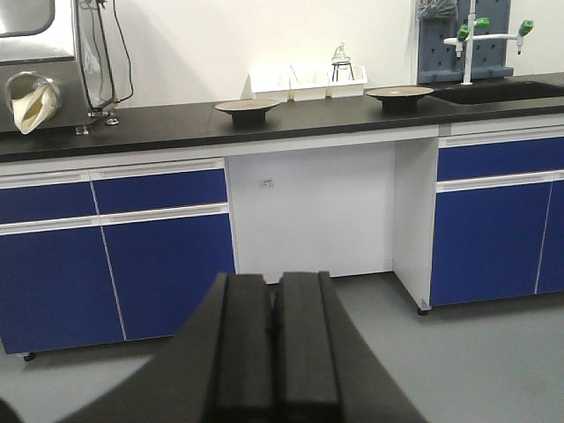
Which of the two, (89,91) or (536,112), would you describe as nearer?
(536,112)

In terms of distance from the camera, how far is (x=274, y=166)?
1679 millimetres

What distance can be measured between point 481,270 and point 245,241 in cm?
87.0

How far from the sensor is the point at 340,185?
5.673ft

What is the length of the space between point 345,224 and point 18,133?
48.45 inches

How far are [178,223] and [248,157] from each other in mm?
437

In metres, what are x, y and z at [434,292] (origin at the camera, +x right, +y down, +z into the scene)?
(0.561, 0.345, 1.517)

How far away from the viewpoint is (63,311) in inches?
55.13

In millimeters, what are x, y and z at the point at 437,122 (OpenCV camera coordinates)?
(486, -206, 1292)

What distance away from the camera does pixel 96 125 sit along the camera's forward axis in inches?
59.77

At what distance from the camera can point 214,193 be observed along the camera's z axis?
132.3 centimetres

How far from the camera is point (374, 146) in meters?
1.69

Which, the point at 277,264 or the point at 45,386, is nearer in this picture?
the point at 45,386

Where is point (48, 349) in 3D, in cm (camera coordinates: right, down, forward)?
(-73.5, 51.6, 144.5)

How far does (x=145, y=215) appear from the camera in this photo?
1326 mm

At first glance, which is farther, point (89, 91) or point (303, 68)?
point (303, 68)

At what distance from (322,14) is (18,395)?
5.841ft

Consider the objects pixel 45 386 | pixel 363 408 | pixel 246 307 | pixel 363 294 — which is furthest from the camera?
pixel 363 294

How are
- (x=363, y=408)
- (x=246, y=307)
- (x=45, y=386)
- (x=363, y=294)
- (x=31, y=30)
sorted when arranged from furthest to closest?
(x=363, y=294) > (x=45, y=386) > (x=31, y=30) > (x=246, y=307) > (x=363, y=408)

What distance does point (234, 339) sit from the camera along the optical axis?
90mm

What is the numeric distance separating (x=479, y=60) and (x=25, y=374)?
2.16 meters

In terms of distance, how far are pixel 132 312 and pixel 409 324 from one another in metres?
0.96

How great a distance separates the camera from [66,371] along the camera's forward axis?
1454mm
